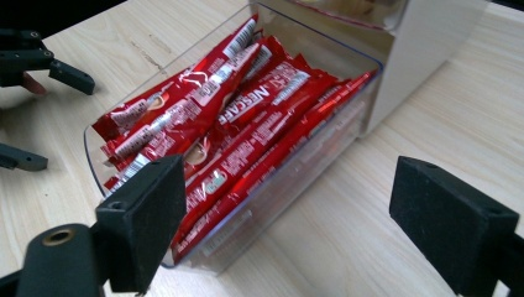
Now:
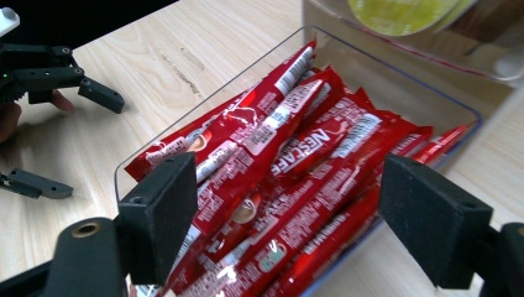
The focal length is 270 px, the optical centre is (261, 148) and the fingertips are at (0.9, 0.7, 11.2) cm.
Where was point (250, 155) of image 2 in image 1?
[198, 105]
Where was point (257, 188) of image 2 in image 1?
[207, 136]
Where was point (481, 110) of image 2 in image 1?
[382, 61]
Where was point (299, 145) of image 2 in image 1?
[243, 99]
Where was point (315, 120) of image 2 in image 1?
[258, 80]
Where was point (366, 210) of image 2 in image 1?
[291, 141]
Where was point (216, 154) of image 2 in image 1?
[172, 110]
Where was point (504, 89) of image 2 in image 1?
[390, 39]
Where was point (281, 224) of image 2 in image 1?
[223, 157]
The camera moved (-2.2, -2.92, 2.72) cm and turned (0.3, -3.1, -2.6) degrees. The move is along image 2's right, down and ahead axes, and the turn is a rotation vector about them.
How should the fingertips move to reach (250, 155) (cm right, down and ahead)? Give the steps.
Same point in image 1: (198, 105)
Lens distortion: small
Corrected for the turn = (198, 105) rotated by (-0.3, 3.1, 2.6) degrees = (215, 104)
Parallax in y = 104 − 155 = -51 px
Pixels from centre = 104 − 148 = -44 px
Depth = (focal length × move down − pixels from centre × move ahead) / parallax = (270 × (-2.92) − (-44) × 2.72) / (-51) = (-788.4 − (-119.68)) / (-51) = -668.72 / (-51) = 13.1 cm
Right of the camera = (x − centre x) × depth / focal length = (250 − 261) × 13.1 / 270 = -0.5 cm
Down from the camera = (y − centre y) × depth / focal length = (155 − 148) × 13.1 / 270 = 0.3 cm
Offset = (right, down, depth) − fingertips = (-0.5, 0.3, 13.1) − (0.9, 0.7, 11.2) = (-1.4, -0.4, 1.9) cm
Would the fingertips close on that exact spot? no
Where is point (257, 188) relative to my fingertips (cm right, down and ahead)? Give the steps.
Same point in image 1: (207, 136)
Lens distortion: small
Corrected for the turn = (207, 136) rotated by (-0.3, 3.1, 2.6) degrees = (223, 135)
Parallax in y = 135 − 188 = -53 px
Pixels from centre = 135 − 148 = -13 px
Depth = (focal length × move down − pixels from centre × move ahead) / parallax = (270 × (-2.92) − (-13) × 2.72) / (-53) = (-788.4 − (-35.36)) / (-53) = -753.04 / (-53) = 14.2 cm
Right of the camera = (x − centre x) × depth / focal length = (257 − 261) × 14.2 / 270 = -0.2 cm
Down from the camera = (y − centre y) × depth / focal length = (188 − 148) × 14.2 / 270 = 2.1 cm
Offset = (right, down, depth) − fingertips = (-0.2, 2.1, 14.2) − (0.9, 0.7, 11.2) = (-1.1, 1.4, 3.0) cm
Would the fingertips close on that exact spot? no
